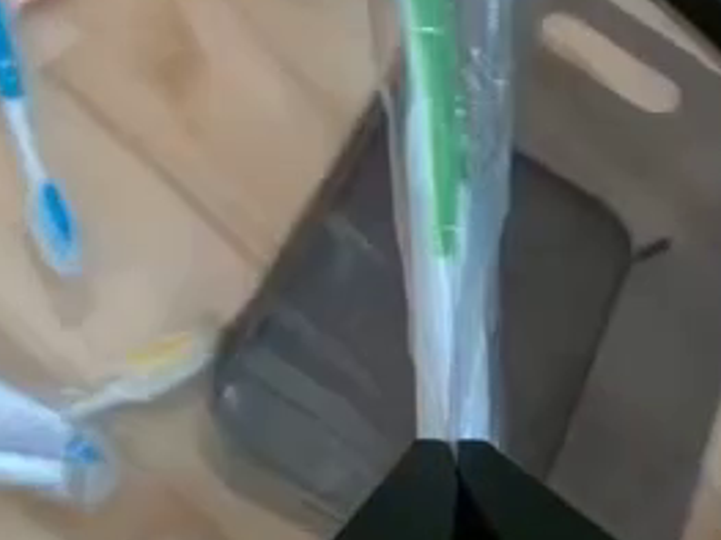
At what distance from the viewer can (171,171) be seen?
322mm

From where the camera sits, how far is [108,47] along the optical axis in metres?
0.332

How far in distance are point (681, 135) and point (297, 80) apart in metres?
0.176

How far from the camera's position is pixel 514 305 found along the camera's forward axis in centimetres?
34.3

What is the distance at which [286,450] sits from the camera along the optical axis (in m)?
0.296

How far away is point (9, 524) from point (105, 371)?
5.5cm

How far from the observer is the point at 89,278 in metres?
0.299

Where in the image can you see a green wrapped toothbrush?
(431,102)

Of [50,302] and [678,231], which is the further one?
[678,231]

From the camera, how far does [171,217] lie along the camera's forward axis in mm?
315

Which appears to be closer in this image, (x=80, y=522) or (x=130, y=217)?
(x=80, y=522)

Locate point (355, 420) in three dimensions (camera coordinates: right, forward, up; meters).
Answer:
(-0.002, 0.307, -0.053)

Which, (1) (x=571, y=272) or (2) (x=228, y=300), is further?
(1) (x=571, y=272)

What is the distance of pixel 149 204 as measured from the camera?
0.314 metres

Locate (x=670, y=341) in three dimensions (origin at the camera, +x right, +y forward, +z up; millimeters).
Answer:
(126, 359, -29)

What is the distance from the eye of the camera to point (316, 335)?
31.5cm

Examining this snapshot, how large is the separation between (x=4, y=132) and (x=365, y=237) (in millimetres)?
132

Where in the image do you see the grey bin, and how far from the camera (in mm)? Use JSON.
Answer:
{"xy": [642, 239], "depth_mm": 373}
